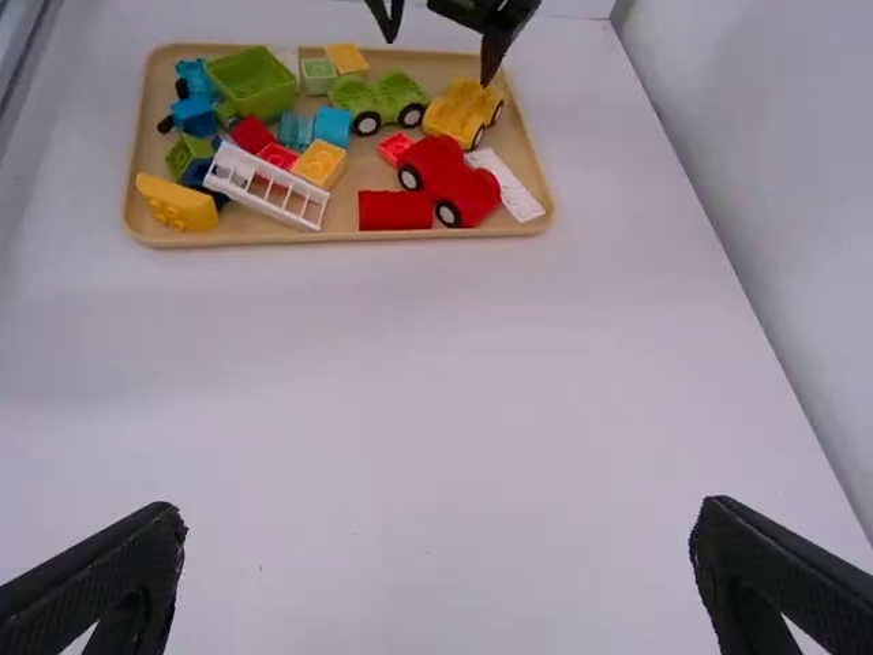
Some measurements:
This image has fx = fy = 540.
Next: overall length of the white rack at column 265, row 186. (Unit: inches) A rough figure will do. 4 inches
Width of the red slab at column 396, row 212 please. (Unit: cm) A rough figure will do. 3 centimetres
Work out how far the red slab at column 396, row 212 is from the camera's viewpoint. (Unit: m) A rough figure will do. 0.46 metres
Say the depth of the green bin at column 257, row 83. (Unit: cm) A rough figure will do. 51 centimetres
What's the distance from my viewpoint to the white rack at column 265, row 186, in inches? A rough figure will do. 18 inches
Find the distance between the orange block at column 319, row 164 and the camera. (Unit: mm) 474 millimetres
